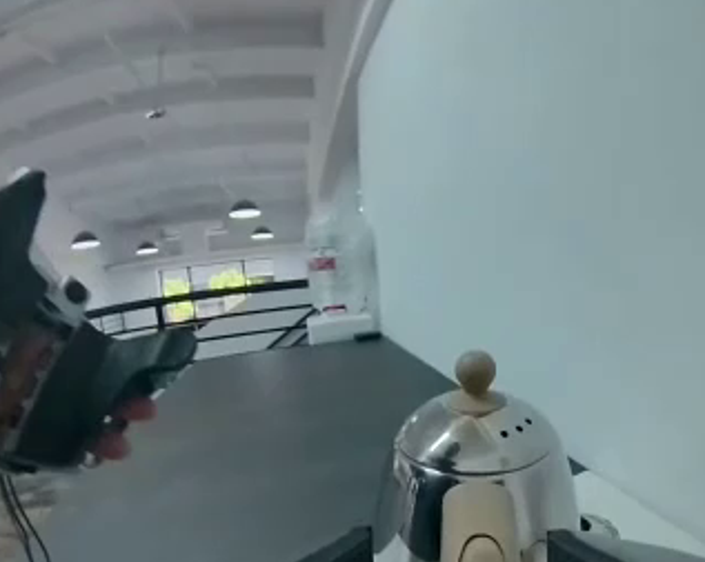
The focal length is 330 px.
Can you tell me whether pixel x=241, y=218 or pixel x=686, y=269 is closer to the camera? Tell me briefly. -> The nearer one is pixel x=686, y=269.
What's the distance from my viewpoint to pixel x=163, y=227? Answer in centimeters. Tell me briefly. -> Pixel x=163, y=227 sits about 550.4 centimetres away.
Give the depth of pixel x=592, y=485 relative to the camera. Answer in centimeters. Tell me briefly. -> I'd estimate 28.2 centimetres.
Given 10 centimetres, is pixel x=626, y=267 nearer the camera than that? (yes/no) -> No.
